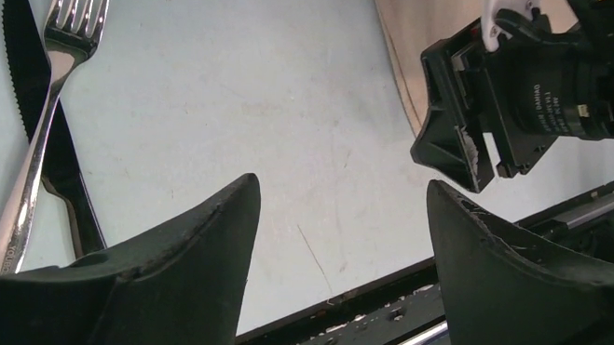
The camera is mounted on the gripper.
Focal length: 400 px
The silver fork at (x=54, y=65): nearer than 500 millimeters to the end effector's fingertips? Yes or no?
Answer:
yes
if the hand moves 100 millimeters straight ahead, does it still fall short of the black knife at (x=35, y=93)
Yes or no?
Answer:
no
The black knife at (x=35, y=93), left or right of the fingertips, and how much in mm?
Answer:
left: 170 millimeters
